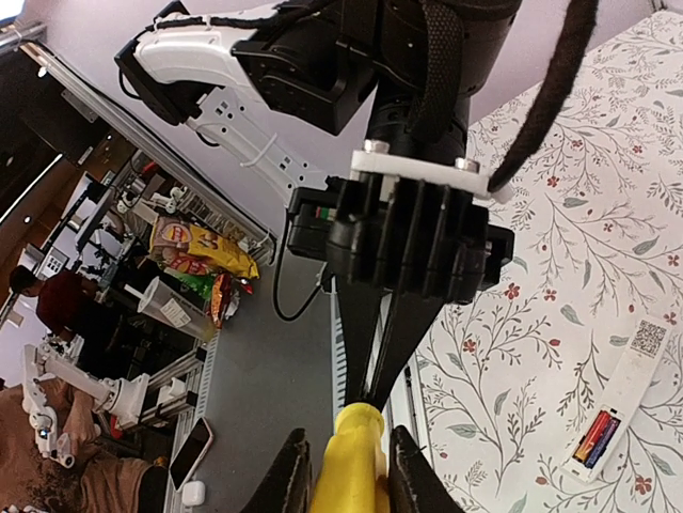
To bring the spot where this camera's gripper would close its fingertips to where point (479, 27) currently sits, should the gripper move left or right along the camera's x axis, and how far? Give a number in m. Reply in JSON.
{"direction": "right", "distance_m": 0.048}

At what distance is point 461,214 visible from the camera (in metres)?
0.073

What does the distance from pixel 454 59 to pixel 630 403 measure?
283 millimetres

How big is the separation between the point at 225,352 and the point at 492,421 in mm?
565

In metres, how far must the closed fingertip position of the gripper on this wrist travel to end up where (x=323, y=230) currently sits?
0.085

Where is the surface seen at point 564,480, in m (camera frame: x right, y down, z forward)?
(0.186, 0.190, 0.227)

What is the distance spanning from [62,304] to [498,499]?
3.147 metres

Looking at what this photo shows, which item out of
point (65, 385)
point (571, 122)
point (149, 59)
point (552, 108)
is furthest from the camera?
point (65, 385)

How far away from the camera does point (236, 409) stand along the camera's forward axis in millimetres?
579

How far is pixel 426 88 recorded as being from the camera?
143mm

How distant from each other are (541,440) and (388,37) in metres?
0.327

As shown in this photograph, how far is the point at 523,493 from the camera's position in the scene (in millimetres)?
243

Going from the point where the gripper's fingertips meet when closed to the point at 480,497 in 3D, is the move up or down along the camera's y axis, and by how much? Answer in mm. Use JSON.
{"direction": "down", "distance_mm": 169}

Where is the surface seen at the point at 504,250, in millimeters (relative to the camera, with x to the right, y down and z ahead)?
(70, -2, 148)

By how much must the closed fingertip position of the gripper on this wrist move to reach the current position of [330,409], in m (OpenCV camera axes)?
(-0.018, 0.150, 0.354)

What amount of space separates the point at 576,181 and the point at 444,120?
34.0 centimetres

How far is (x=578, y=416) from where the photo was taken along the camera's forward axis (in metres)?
0.251

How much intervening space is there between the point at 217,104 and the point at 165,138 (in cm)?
36.5

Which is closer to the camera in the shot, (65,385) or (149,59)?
(149,59)

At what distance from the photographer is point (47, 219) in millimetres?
3523

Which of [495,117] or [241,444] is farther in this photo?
[495,117]

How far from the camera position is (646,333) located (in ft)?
0.752

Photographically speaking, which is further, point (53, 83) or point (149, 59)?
point (53, 83)

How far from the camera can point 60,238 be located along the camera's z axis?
2760mm

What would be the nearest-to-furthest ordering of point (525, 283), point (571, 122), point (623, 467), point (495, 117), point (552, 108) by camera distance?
point (552, 108) → point (623, 467) → point (525, 283) → point (571, 122) → point (495, 117)

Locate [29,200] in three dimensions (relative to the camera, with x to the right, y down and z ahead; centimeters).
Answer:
(-388.9, -67.1, 331.7)

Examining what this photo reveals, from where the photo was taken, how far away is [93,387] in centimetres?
75.9
